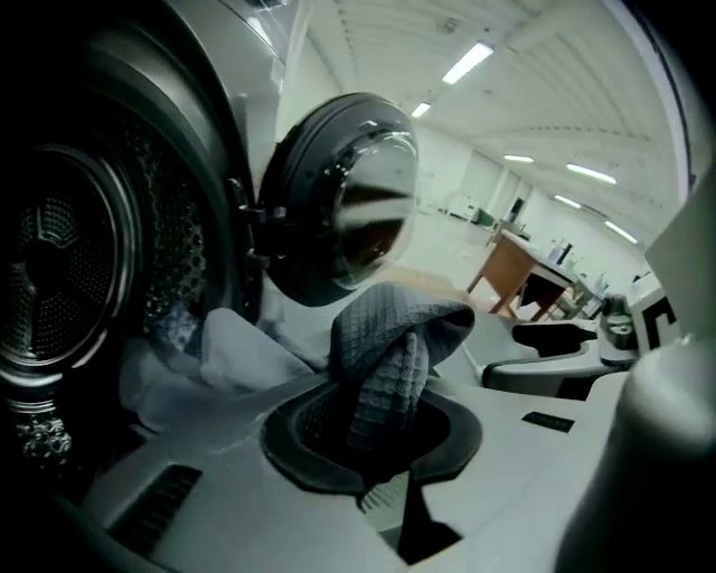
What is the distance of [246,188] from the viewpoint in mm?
166

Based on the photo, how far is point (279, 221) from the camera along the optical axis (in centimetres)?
20.1

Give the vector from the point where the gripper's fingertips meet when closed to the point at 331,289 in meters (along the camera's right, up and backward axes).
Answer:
(-0.075, 0.045, -0.253)

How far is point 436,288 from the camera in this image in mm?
1299

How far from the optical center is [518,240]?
86.3 centimetres

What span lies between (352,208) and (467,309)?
21.5cm

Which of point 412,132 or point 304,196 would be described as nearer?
point 304,196

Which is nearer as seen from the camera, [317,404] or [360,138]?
[317,404]

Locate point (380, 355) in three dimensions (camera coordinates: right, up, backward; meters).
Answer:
(0.010, -0.037, -0.086)

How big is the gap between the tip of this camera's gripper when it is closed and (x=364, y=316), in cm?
3.8

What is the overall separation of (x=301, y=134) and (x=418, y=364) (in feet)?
0.821

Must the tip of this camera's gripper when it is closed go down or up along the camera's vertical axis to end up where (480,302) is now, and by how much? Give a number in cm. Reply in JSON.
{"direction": "down", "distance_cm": 9.1}

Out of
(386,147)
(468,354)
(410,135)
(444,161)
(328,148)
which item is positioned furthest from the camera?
(444,161)

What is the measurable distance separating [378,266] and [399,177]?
21.1 cm

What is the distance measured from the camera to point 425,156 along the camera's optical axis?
4516 millimetres

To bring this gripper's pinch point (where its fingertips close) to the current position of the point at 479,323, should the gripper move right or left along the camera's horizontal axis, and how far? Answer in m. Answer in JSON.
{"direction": "right", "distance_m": 0.674}

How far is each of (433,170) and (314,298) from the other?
635.9cm

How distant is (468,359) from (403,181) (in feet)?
2.458

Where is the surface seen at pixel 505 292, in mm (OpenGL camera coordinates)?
(927, -48, -914)

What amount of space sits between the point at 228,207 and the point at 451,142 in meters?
6.769

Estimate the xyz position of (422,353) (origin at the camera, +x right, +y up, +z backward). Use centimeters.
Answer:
(3.3, -3.8, -8.7)

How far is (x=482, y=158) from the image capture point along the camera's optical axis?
13.999 feet

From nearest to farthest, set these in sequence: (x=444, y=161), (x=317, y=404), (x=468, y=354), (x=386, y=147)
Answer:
1. (x=317, y=404)
2. (x=386, y=147)
3. (x=468, y=354)
4. (x=444, y=161)

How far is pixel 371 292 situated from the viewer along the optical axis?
106mm

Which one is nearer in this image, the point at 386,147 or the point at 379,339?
the point at 379,339

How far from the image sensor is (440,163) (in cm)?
461.9

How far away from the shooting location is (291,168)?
16.5 cm
